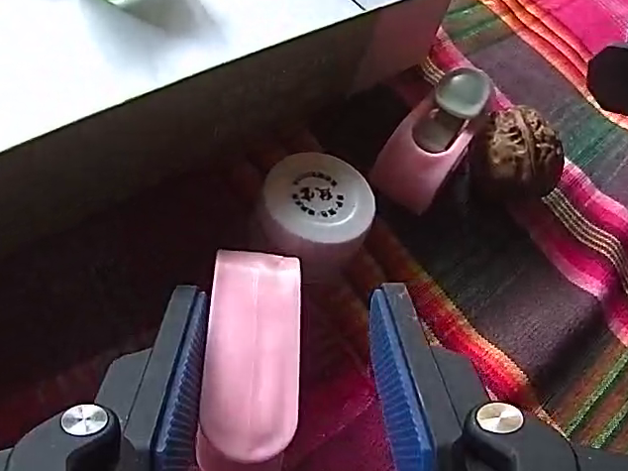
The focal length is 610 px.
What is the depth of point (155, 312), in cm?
13.3
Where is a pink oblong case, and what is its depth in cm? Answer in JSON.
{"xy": [252, 366], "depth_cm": 10.6}
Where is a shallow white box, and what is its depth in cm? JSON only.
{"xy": [386, 25], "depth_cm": 16.8}
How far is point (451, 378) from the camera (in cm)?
8.8
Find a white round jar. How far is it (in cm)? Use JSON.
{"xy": [316, 213], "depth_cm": 13.7}
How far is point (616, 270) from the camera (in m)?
0.16
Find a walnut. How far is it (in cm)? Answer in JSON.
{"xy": [515, 149], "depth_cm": 16.1}
